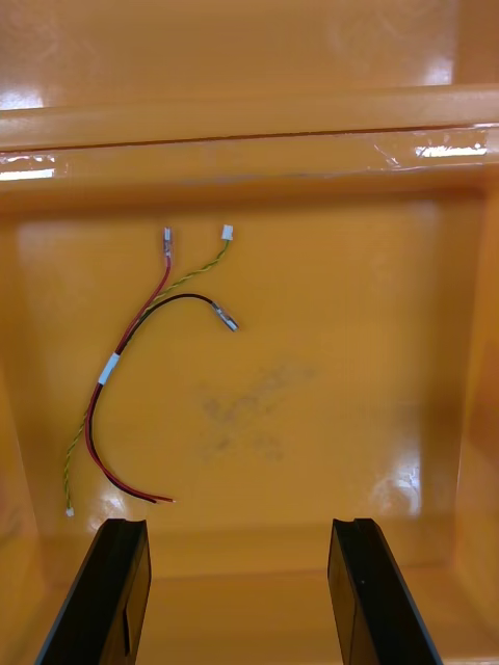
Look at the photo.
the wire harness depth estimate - 0.249 metres
